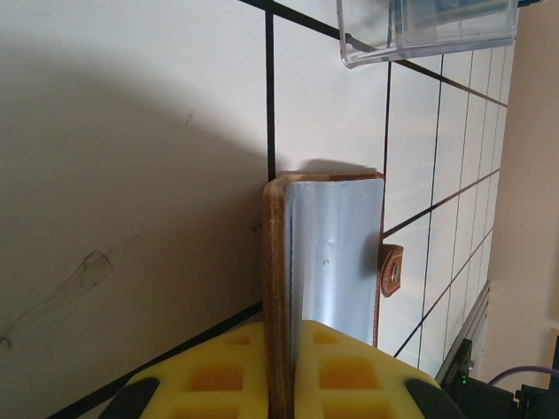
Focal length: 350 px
**Check whether the distance from the camera to the spot at pixel (513, 190) is below 0.48 m.**
No.

**I'd like to know the distance between the spot at pixel (359, 74) and the spot at pixel (63, 42). Report lengths in metres. Just the number.**
0.127

**How far from the camera would you say the spot at pixel (545, 405) is (metres)? Just the number.**
0.364

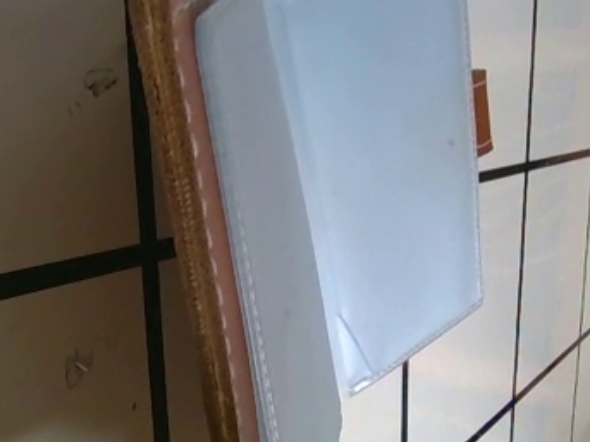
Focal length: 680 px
**Check whether the distance from the camera to the spot at pixel (547, 200) is below 0.2 m.**
No.

**I'd like to know the distance between the spot at pixel (104, 143) and the spot at pixel (327, 164). Report lengths in metres. Just the number.**
0.049

**How far from the camera would you say the spot at pixel (104, 143) is (metres)? Just the number.**
0.112

